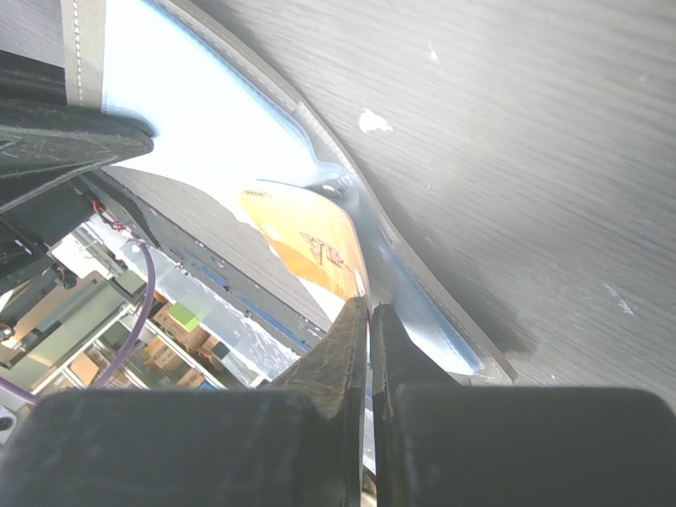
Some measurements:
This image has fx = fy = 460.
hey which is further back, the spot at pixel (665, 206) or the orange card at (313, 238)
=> The orange card at (313, 238) is further.
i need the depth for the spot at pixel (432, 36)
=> Close to 7.6 cm.
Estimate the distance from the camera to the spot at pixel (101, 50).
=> That's 13.0 cm.
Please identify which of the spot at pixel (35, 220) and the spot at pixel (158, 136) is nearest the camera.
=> The spot at pixel (158, 136) is nearer the lens.
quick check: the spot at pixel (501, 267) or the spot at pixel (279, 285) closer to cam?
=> The spot at pixel (501, 267) is closer to the camera.
